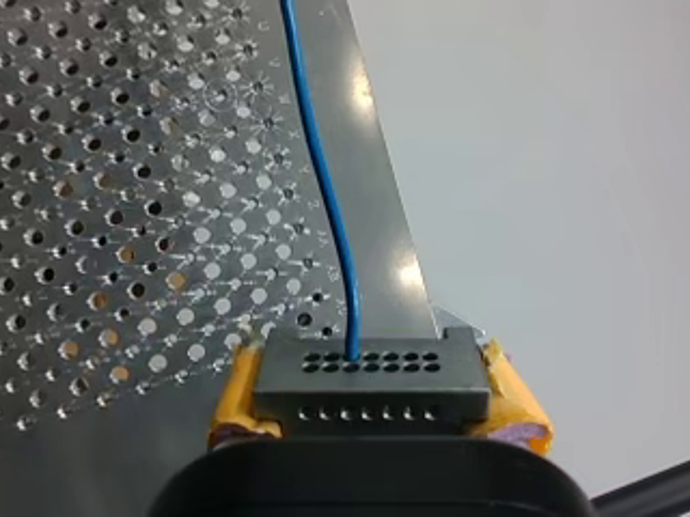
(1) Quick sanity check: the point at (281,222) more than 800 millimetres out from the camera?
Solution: no
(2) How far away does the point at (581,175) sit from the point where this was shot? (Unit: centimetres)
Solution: Its depth is about 41.6 centimetres.
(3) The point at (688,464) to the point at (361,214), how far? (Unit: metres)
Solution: About 0.291 metres apart.
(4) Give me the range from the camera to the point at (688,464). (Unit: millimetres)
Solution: 439 millimetres.
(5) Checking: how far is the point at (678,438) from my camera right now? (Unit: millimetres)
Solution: Around 438 millimetres.
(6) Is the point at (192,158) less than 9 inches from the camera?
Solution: no
